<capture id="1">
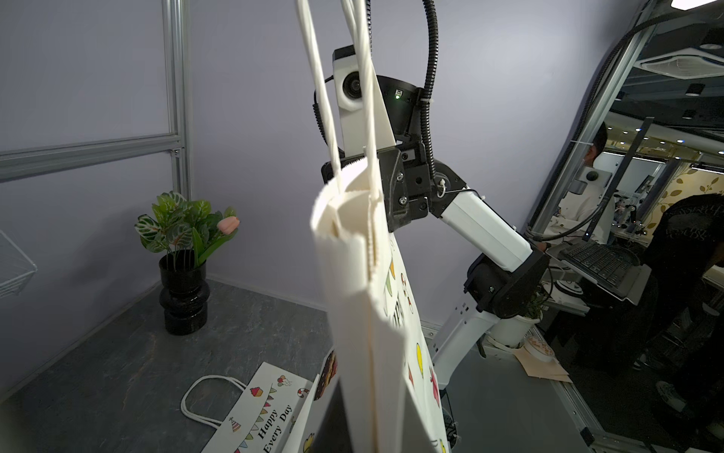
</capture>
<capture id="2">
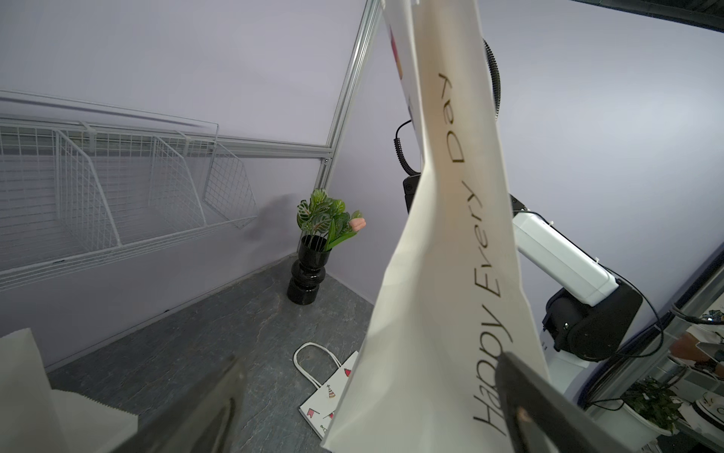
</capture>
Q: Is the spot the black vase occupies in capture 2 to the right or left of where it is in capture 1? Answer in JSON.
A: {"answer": "right"}
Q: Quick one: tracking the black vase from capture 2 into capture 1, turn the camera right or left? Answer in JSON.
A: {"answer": "left"}
